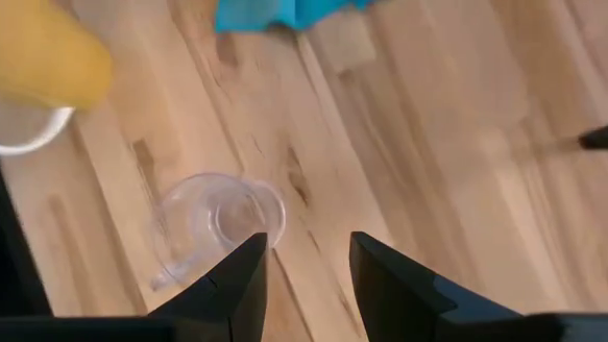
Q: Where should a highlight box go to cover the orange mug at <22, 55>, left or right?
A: left
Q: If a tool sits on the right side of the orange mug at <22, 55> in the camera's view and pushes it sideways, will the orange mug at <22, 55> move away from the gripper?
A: yes
